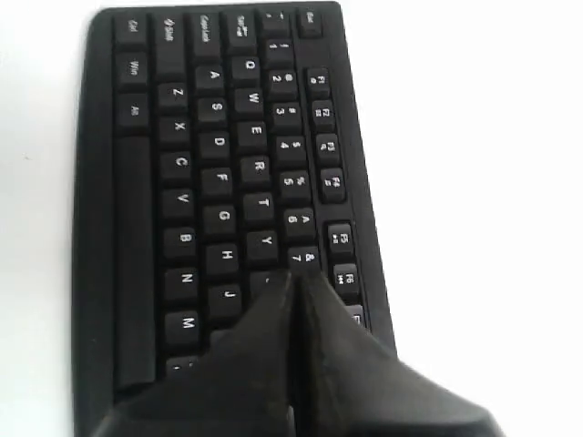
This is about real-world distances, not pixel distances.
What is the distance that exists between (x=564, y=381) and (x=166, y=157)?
0.233 meters

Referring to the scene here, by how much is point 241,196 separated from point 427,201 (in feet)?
0.345

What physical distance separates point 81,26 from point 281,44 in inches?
4.53

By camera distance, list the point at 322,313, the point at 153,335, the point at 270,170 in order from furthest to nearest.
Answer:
the point at 270,170
the point at 153,335
the point at 322,313

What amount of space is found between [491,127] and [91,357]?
24.5 centimetres

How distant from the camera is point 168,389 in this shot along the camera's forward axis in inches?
2.46

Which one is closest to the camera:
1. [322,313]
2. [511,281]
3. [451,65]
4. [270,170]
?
[322,313]

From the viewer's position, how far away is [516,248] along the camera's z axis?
250 millimetres

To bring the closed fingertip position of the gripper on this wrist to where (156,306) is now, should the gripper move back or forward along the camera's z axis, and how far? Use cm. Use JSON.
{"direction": "forward", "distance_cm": 8.3}

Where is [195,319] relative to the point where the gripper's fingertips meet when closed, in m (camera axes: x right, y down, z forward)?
(-0.044, 0.019, 0.081)

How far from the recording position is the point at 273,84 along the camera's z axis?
0.773 ft

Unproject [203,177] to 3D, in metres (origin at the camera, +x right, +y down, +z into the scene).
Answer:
(-0.043, -0.011, 0.219)

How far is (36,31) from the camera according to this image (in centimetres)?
25.3

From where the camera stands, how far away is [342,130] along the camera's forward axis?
235 millimetres

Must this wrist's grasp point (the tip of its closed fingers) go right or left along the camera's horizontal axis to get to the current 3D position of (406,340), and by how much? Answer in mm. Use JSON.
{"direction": "right", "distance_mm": 57}

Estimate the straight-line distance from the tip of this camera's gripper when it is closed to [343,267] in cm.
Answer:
9.5

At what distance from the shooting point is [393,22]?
0.921 feet

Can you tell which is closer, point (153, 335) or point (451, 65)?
point (153, 335)

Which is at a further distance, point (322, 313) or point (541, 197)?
point (541, 197)

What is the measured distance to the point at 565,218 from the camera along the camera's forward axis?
0.259 m

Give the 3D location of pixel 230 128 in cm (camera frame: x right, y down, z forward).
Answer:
(-3.1, -3.7, 23.1)

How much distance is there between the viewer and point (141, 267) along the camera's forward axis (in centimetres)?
20.6

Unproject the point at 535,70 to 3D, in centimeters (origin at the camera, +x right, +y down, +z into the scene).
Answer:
(15.3, -8.1, 28.4)

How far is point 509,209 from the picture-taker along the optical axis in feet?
0.840

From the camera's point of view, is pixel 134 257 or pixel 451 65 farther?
pixel 451 65

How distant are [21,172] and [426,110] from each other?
224 millimetres

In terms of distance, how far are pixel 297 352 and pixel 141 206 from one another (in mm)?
135
